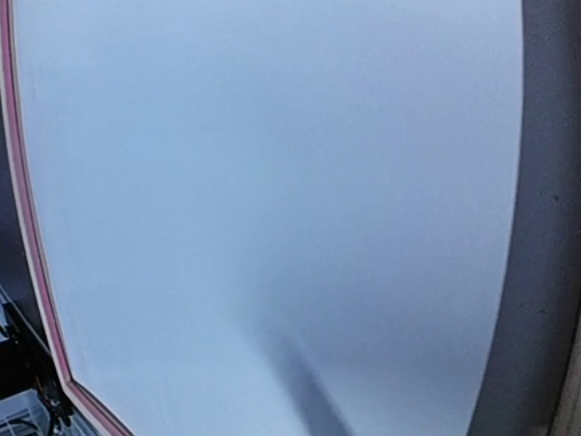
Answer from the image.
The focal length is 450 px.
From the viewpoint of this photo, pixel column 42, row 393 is 42 cm away.
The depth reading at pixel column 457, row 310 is 9 cm.
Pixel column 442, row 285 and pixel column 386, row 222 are 2 cm apart.
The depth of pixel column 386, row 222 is 10 cm.
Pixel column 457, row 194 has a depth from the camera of 8 cm.
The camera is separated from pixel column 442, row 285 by 9 cm.
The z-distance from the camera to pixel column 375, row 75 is 9 cm.
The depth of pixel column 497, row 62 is 7 cm.
